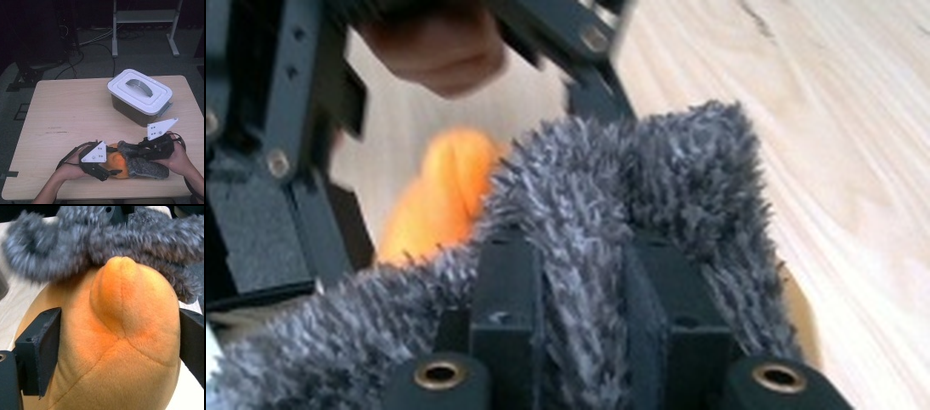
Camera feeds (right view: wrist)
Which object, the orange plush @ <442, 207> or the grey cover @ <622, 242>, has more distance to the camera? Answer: Out of the orange plush @ <442, 207> and the grey cover @ <622, 242>, the one further from the camera is the orange plush.
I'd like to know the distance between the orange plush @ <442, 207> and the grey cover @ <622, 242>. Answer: The distance separating the orange plush @ <442, 207> and the grey cover @ <622, 242> is roughly 5.1 centimeters.
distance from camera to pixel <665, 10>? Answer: The estimated depth of pixel <665, 10> from the camera is 40.6 centimeters.
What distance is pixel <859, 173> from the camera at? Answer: Measured from the camera, pixel <859, 173> is 30.2 centimeters away.
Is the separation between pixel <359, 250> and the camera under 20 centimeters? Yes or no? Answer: yes
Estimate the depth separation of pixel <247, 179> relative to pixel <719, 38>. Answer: Relative to the camera, pixel <247, 179> is deeper than pixel <719, 38> by 92.9 centimeters.
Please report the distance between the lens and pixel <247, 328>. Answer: Relative to the camera, pixel <247, 328> sits at a depth of 35.3 centimeters.
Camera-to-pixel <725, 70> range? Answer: The distance from the camera to pixel <725, 70> is 36.2 centimeters.
